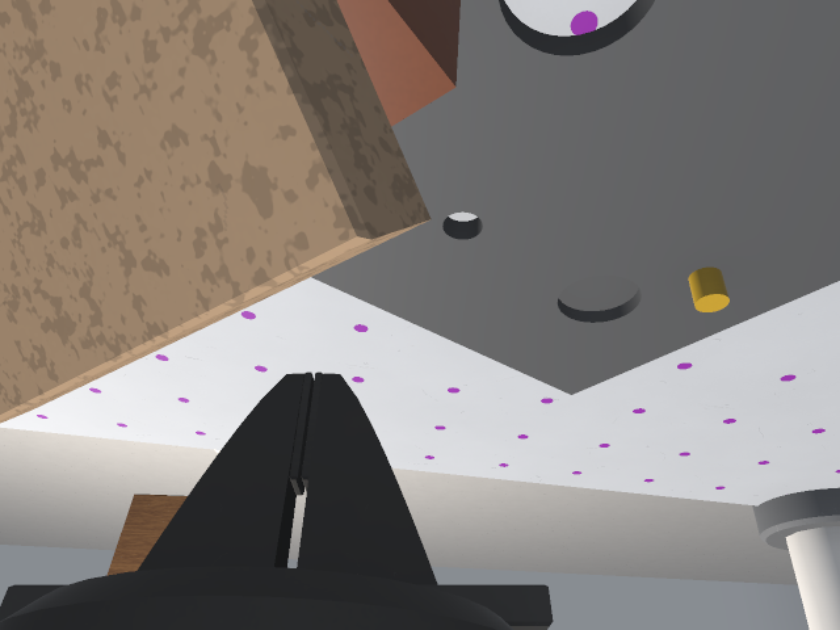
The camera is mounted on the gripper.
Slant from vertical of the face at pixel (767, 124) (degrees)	90°
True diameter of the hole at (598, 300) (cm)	3 cm
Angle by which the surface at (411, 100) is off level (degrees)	0°
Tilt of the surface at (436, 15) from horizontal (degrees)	90°
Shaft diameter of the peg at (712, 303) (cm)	1 cm
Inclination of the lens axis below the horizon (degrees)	34°
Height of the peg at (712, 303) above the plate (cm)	1 cm
